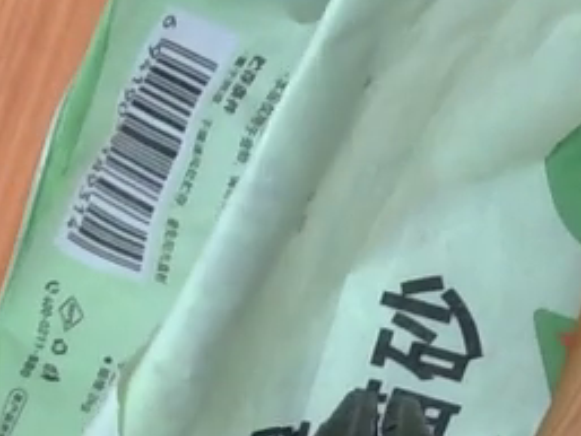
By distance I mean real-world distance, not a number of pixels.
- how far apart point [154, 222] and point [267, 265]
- Straight line: 0.043 m.
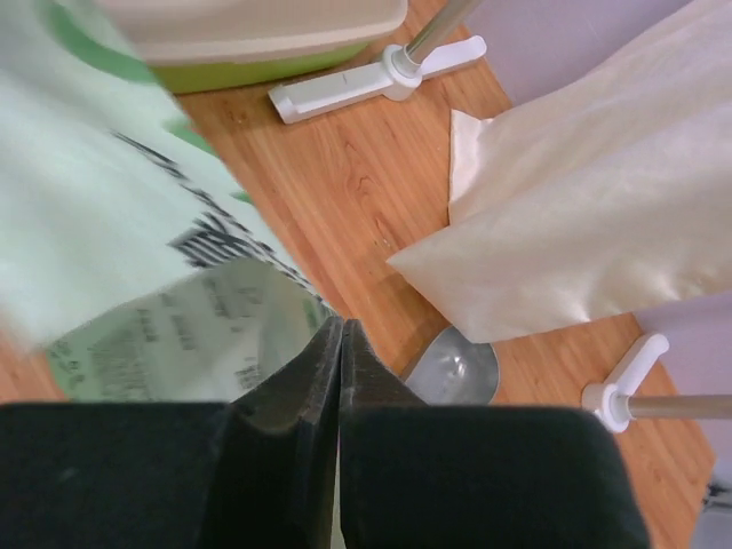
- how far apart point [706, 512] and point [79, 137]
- Straight line: 0.879 m.
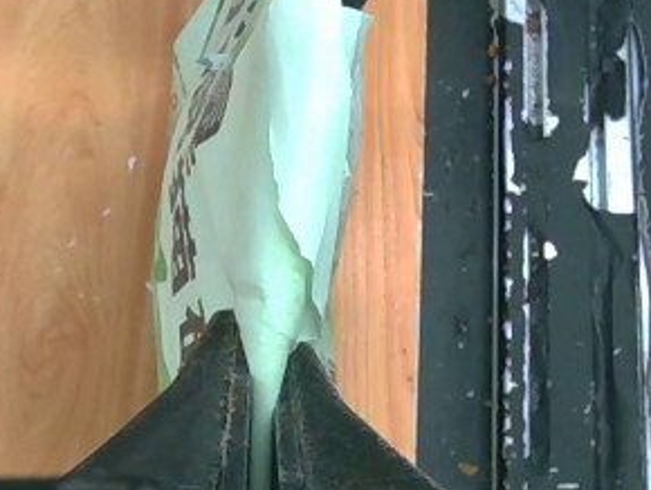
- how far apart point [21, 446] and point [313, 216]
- Straight line: 0.311 m.
